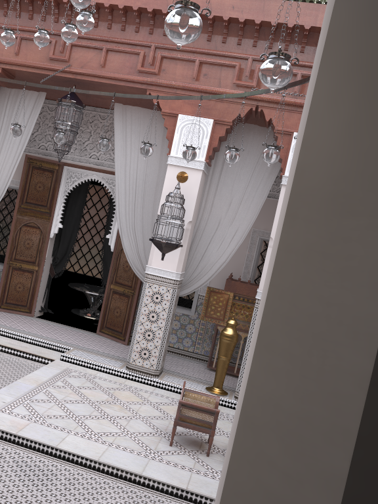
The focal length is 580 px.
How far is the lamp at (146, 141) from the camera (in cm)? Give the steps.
Edge pixels: (158, 96), (140, 153)
Physical size ≈ 34.0 cm
Apparent size = √((158 − 140)² + (153 − 96)²) = 60 px
Depth = focal length × physical size ÷ apparent size = 580 × 34.0 ÷ 60 = 328.7 cm
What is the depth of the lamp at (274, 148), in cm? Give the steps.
Edge pixels: (286, 94), (263, 160)
Physical size ≈ 31.2 cm
Apparent size = √((286 − 263)² + (160 − 94)²) = 70 px
Depth = focal length × physical size ÷ apparent size = 580 × 31.2 ÷ 70 = 258.5 cm
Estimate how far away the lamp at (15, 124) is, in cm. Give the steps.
Edge pixels: (25, 88), (11, 134)
Physical size ≈ 30.7 cm
Apparent size = √((25 − 11)² + (134 − 88)²) = 48 px
Depth = focal length × physical size ÷ apparent size = 580 × 30.7 ÷ 48 = 371.0 cm
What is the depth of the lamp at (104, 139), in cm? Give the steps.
Edge pixels: (114, 96), (97, 148)
Physical size ≈ 33.0 cm
Apparent size = √((114 − 97)² + (148 − 96)²) = 55 px
Depth = focal length × physical size ÷ apparent size = 580 × 33.0 ÷ 55 = 348.0 cm
